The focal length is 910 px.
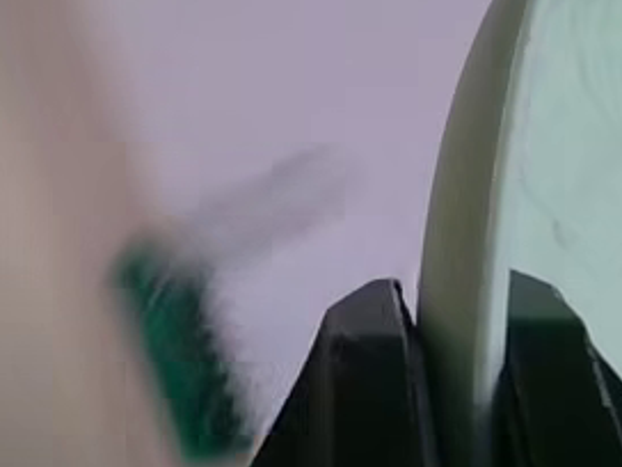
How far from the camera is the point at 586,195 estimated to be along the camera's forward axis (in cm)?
13.5

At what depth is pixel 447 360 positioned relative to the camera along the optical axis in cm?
7.6

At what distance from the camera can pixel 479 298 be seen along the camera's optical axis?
0.075 m

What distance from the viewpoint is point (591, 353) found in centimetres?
7.4

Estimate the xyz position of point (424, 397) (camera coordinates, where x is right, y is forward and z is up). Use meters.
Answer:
(0.009, 0.074, -0.013)

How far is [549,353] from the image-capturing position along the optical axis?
7.3 centimetres

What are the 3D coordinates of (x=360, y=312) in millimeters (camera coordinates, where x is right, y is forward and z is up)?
(4, 79, -7)

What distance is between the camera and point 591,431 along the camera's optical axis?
0.067 metres

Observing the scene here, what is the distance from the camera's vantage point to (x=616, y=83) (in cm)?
14.3

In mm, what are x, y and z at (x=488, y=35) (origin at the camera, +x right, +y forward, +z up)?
(18, 93, 20)

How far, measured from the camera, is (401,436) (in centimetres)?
6.6

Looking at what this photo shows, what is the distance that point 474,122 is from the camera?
85mm
